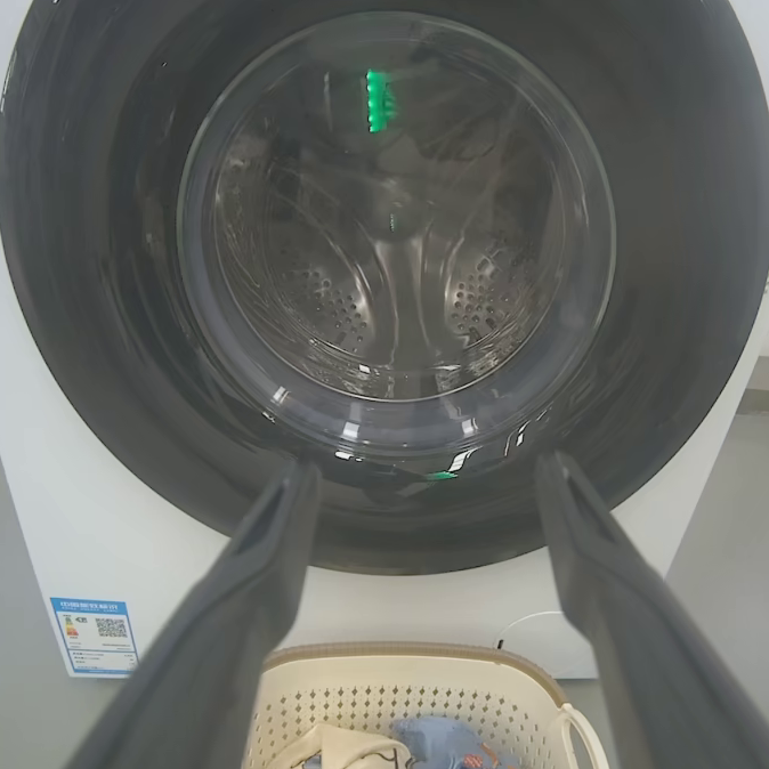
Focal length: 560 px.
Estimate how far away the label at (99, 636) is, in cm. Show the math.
Actual size ~ 6.7 cm
Edges: (61, 636), (132, 636)
Apparent size = 132 - 61 = 71 px
Depth = focal length * actual size / apparent size = 560 * 6.7 / 71 = 52.8 cm
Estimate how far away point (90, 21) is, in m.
0.275
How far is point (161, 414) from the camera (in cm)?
38.1
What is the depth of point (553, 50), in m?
0.303
